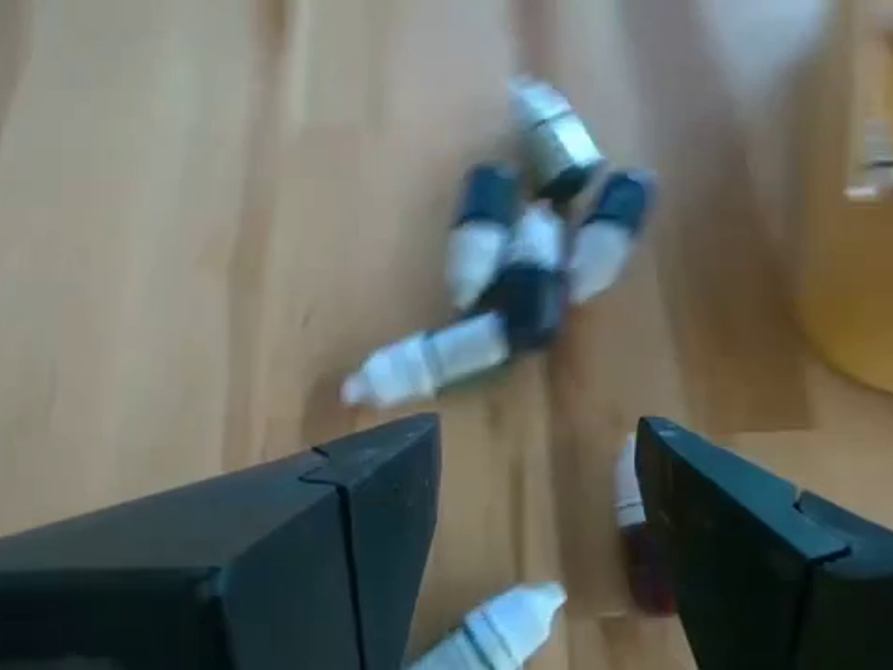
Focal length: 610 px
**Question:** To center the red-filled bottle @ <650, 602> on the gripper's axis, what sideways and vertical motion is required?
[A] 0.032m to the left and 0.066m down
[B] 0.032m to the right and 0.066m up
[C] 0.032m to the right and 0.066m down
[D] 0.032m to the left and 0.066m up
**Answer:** [C] 0.032m to the right and 0.066m down

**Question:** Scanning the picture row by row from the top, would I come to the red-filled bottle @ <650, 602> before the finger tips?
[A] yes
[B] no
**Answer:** [B] no

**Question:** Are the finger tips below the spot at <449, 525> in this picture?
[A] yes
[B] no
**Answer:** [B] no

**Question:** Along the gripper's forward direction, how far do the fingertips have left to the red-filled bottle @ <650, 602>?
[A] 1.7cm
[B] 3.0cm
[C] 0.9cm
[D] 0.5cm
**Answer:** [B] 3.0cm

